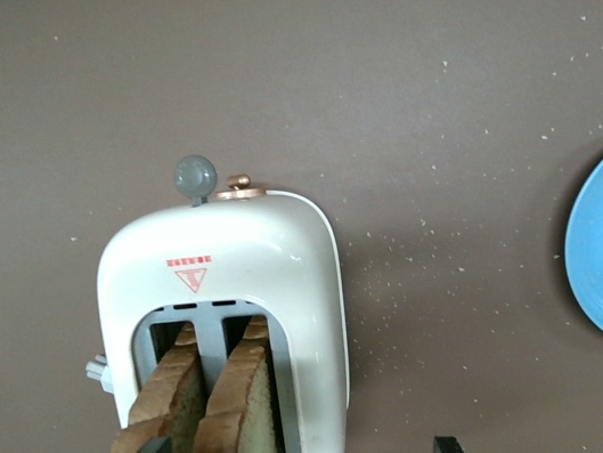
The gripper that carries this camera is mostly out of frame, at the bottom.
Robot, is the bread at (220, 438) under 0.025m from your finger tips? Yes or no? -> no
